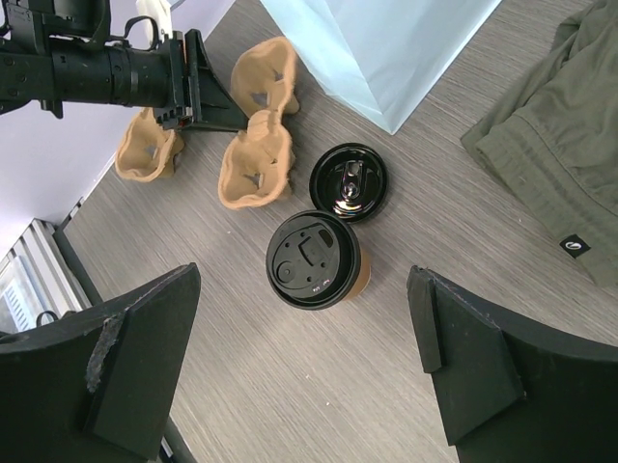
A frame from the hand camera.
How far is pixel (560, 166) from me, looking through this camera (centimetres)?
32.2 centimeters
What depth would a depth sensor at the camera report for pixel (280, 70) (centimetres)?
47.7 centimeters
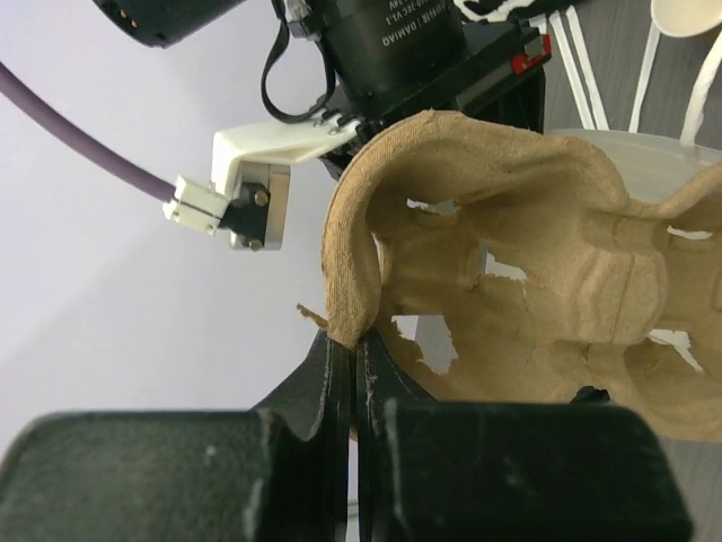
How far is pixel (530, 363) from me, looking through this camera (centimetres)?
16.9 centimeters
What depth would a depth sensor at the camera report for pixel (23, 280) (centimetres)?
58.5 centimeters
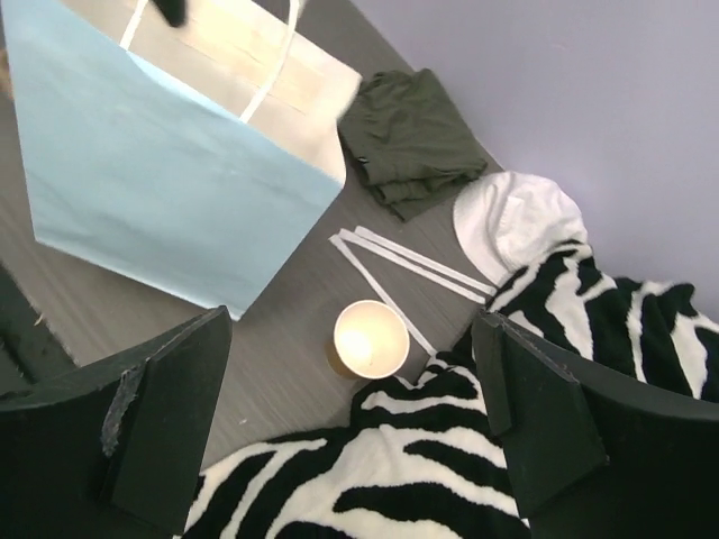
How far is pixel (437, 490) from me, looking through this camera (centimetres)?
39.1 centimeters
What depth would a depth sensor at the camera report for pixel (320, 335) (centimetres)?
56.7 centimeters
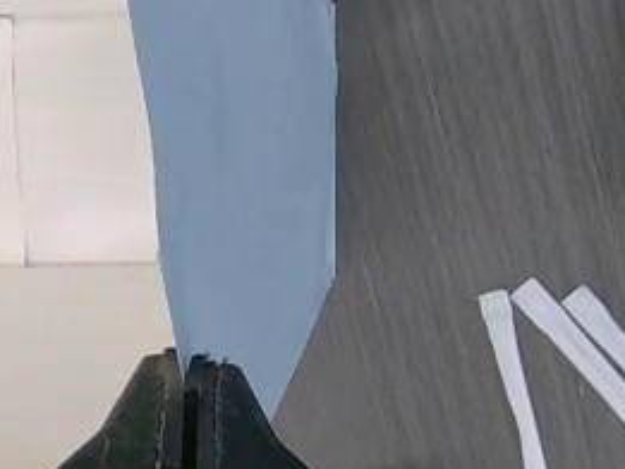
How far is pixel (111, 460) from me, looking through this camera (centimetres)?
9.6 centimeters
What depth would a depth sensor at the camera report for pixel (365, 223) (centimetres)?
44.9 centimeters
